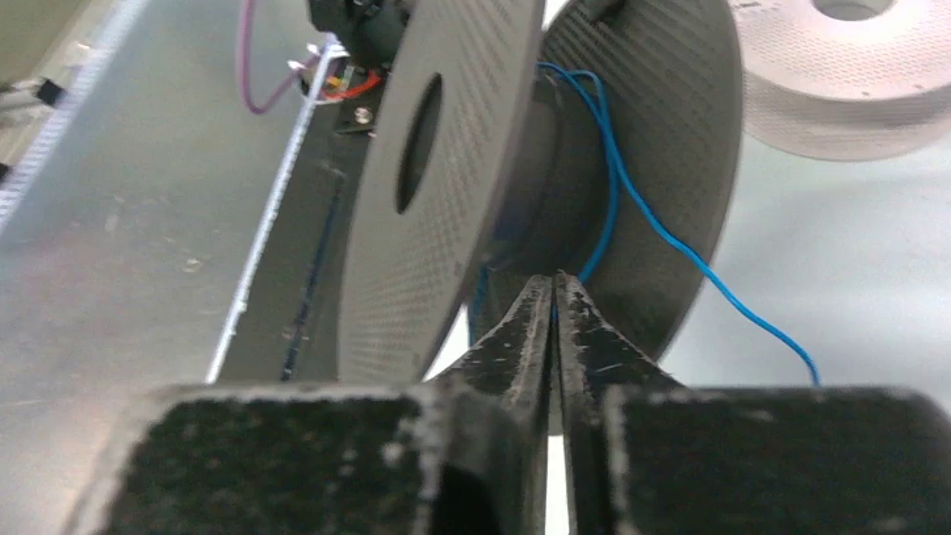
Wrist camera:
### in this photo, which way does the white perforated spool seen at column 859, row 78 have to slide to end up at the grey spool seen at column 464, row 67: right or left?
Left.

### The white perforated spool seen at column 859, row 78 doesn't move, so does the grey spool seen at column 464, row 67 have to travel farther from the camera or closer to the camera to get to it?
Farther.

